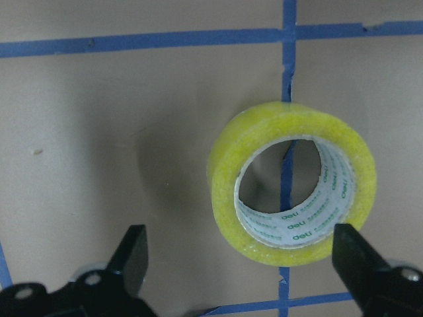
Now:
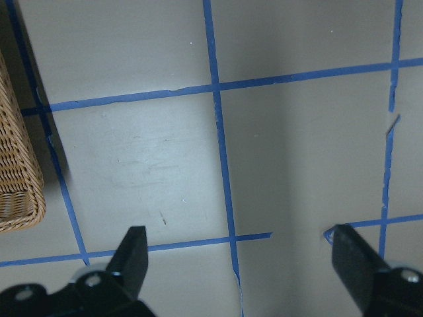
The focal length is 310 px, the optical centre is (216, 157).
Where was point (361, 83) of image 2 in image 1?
[228, 64]
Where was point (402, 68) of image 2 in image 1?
[301, 41]
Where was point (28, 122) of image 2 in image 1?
out of view
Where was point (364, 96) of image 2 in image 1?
[236, 90]
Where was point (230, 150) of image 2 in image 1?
out of view
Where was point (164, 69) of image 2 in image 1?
out of view
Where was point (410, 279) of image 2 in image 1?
on the gripper
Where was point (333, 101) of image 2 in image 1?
[179, 95]
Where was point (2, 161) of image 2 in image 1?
out of view
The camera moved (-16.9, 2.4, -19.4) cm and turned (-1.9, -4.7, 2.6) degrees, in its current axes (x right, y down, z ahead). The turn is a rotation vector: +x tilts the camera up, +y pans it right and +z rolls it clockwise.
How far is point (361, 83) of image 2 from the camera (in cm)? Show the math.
Same point in image 1: (228, 64)
Lens distortion: small
Corrected for the turn = (228, 64) rotated by (1.9, 4.7, -2.6) degrees = (249, 51)
Disparity in x = 249 − 361 = -112 px
Pixels from centre = 249 − 216 = 33 px
Depth = (focal length × move right − pixels from centre × move ahead) / disparity = (310 × (-16.9) − 33 × (-19.4)) / (-112) = (-5239 − (-640.2)) / (-112) = -4598.8 / (-112) = 41.1 cm
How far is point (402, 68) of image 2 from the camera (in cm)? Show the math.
Same point in image 1: (301, 41)
Lens distortion: small
Corrected for the turn = (301, 41) rotated by (1.9, 4.7, -2.6) degrees = (325, 21)
Disparity in x = 325 − 402 = -77 px
Pixels from centre = 325 − 216 = 109 px
Depth = (focal length × move right − pixels from centre × move ahead) / disparity = (310 × (-16.9) − 109 × (-19.4)) / (-77) = (-5239 − (-2114.6)) / (-77) = -3124.4 / (-77) = 40.6 cm
